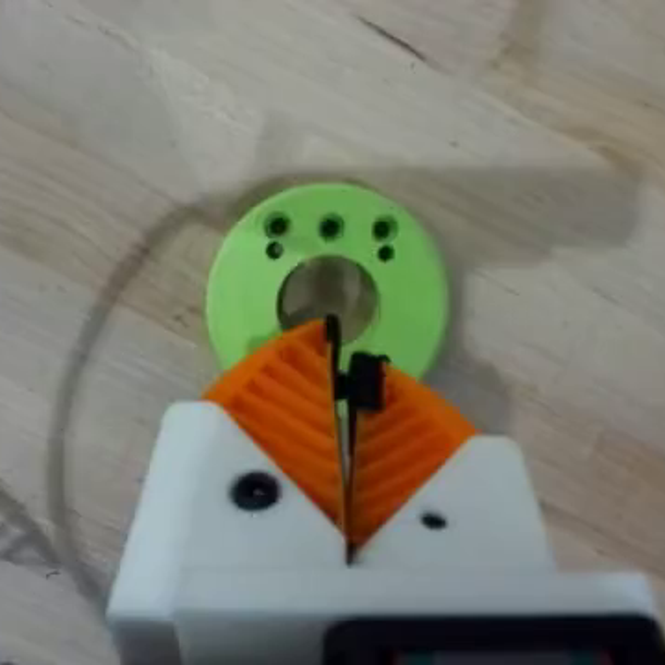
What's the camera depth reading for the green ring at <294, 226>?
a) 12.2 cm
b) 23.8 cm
b
